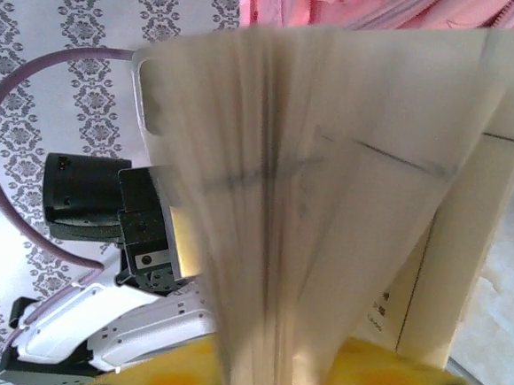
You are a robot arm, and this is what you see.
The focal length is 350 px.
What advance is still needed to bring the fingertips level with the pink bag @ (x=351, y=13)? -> 18.5 centimetres.
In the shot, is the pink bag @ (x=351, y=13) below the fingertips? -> No.
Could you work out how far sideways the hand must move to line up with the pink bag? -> Right: 4.7 centimetres.
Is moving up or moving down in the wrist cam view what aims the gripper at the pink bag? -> Up.
